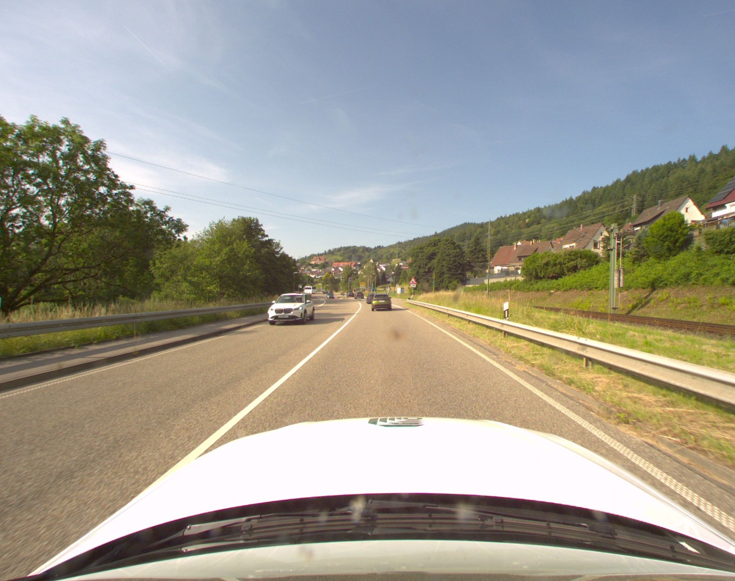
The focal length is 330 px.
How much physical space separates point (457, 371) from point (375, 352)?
8.91 ft

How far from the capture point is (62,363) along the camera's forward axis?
7246mm

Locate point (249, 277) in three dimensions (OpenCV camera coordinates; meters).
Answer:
(-10.50, -1.12, 30.73)

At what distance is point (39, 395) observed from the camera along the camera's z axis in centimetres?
571

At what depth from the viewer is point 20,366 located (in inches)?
288

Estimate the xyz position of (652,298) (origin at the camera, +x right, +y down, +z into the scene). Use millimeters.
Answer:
(24829, 727, 27170)

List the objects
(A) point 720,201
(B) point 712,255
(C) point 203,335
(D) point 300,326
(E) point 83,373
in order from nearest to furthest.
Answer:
(E) point 83,373 < (C) point 203,335 < (D) point 300,326 < (B) point 712,255 < (A) point 720,201

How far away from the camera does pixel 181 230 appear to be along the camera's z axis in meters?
22.5

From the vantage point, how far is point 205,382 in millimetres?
6085

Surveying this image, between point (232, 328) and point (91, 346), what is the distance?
19.0ft

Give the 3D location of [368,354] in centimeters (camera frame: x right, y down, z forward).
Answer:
(4, 156, 809)

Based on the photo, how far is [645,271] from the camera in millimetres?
32325

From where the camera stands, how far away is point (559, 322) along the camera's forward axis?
31.7 ft

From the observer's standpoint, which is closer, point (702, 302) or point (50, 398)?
point (50, 398)

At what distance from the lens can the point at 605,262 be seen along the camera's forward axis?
4136cm

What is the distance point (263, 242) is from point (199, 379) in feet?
176

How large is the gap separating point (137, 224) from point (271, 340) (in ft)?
63.5

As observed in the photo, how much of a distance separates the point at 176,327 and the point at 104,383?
798cm

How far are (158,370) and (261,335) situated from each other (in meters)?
5.92

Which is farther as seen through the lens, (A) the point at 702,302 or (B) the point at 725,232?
(B) the point at 725,232

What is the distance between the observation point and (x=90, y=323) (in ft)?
32.9

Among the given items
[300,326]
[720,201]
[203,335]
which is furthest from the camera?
[720,201]

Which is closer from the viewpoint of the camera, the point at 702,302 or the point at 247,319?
the point at 247,319
